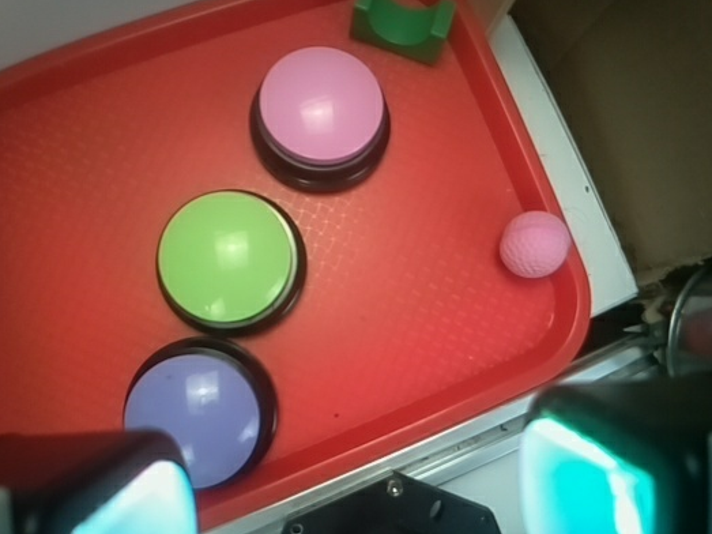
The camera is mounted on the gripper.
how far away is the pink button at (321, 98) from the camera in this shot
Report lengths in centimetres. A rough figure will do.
25
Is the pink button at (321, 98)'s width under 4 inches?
Yes
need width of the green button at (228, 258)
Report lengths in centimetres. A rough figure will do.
7
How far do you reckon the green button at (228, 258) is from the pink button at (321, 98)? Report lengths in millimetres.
105
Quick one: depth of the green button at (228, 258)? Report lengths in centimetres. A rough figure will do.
24
